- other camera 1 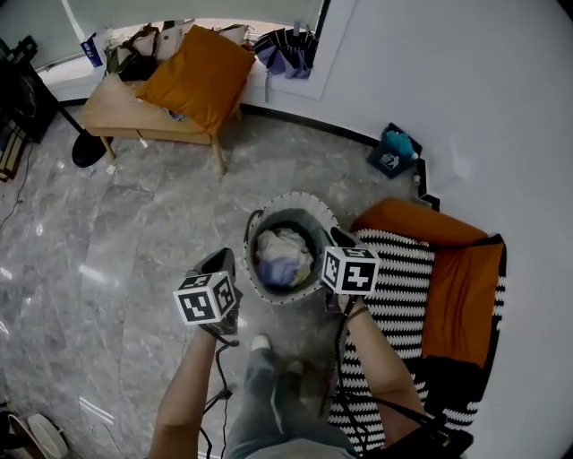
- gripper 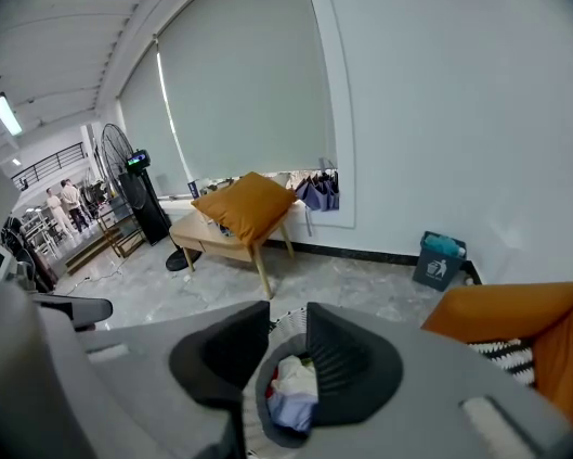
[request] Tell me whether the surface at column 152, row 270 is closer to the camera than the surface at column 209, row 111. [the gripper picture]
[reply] Nope
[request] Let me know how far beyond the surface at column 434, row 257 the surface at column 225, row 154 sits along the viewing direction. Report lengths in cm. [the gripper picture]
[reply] 64 centimeters
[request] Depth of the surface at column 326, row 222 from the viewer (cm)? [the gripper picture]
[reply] 109 centimeters
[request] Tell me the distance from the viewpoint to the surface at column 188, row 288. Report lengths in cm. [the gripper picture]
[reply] 119 centimeters
